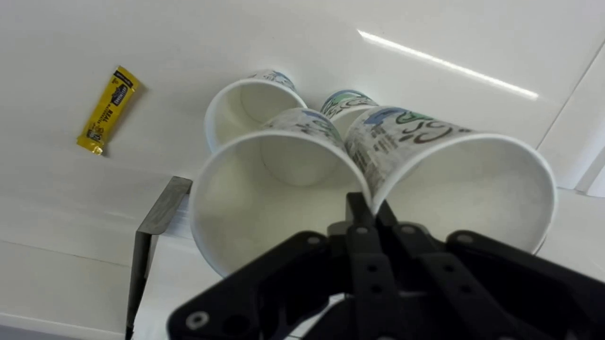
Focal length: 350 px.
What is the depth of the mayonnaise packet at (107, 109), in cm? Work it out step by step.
Actual size ≈ 2.5 cm
Edge pixels: (97, 104), (118, 115)
Size in the image = sqrt((118 - 97)^2 + (115 - 104)^2) = 24 px
Distance from the camera = focal length * actual size / size in the image = 350 * 2.5 / 24 = 36.5 cm
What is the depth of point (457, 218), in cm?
20.2
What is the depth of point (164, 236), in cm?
35.1
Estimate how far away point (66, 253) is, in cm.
47.4
